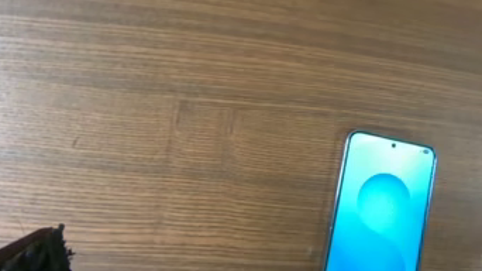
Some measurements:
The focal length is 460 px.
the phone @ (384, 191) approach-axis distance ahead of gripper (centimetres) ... 19.2
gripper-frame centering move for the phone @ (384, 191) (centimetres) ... 6.8 to the right, 13.3 down
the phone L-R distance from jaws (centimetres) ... 6.8 to the right
